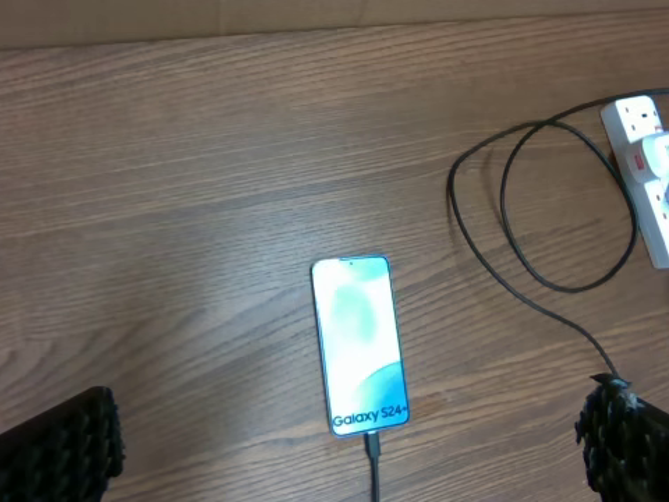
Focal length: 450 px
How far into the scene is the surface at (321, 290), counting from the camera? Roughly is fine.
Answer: 16 in
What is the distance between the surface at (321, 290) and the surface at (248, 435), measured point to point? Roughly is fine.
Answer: 6 in
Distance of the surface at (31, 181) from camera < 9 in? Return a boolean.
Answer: false
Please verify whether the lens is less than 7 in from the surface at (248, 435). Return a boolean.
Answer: false
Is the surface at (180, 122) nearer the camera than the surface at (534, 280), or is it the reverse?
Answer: the surface at (180, 122)
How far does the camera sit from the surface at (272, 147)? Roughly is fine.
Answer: 17 in
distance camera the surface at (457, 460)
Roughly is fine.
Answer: 17 in
